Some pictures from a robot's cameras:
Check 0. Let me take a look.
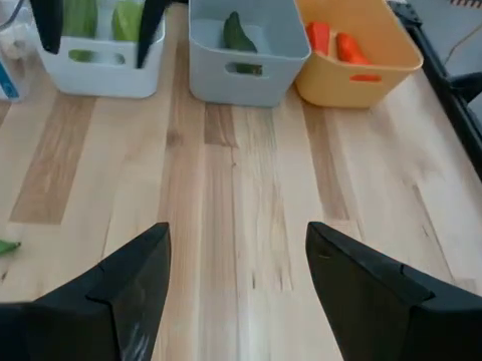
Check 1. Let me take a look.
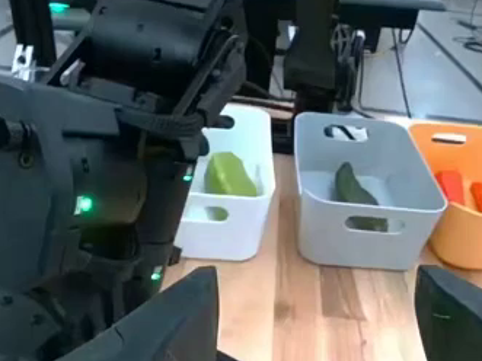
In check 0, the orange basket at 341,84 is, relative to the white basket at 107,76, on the right.
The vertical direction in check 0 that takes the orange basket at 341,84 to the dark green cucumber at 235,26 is up.
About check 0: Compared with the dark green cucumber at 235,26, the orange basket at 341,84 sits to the right in the photo.
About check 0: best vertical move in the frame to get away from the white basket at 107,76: down
